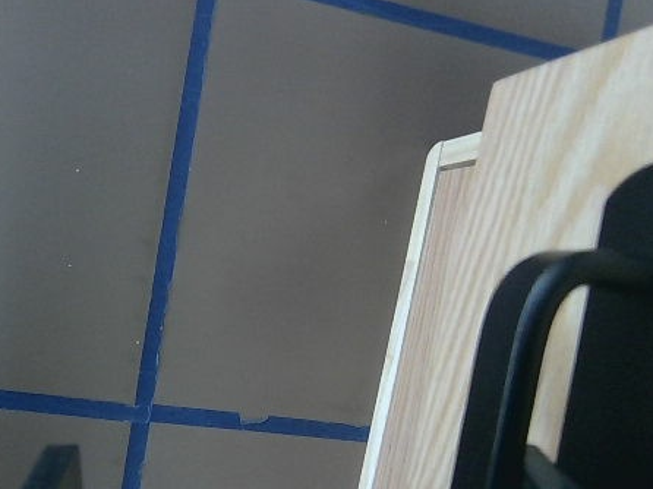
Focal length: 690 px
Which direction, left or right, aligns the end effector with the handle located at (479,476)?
right
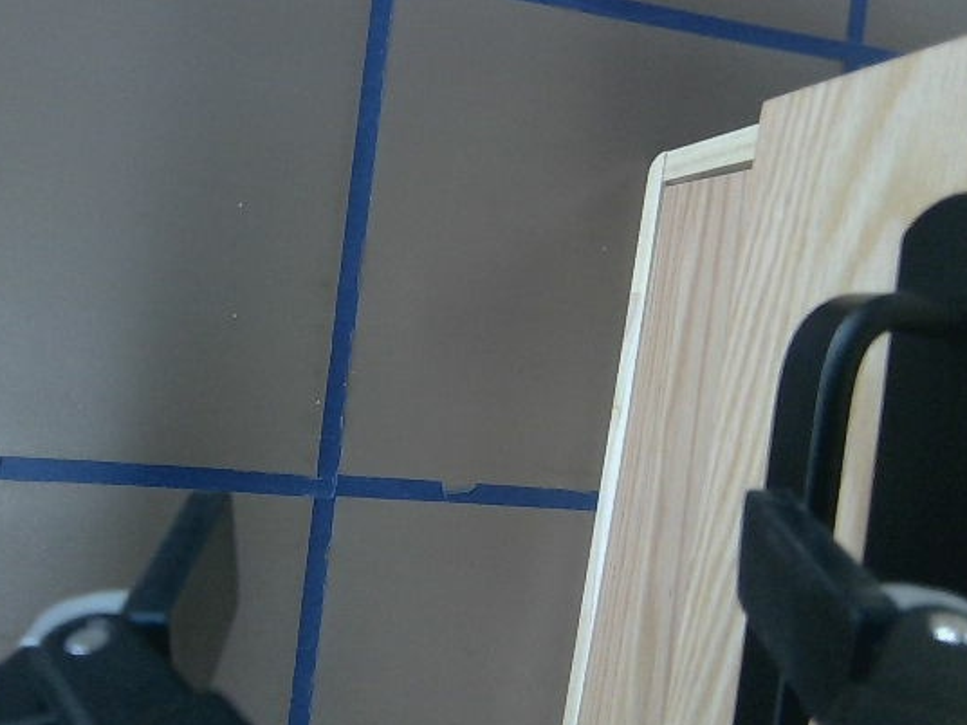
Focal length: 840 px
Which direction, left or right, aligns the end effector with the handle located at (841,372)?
right
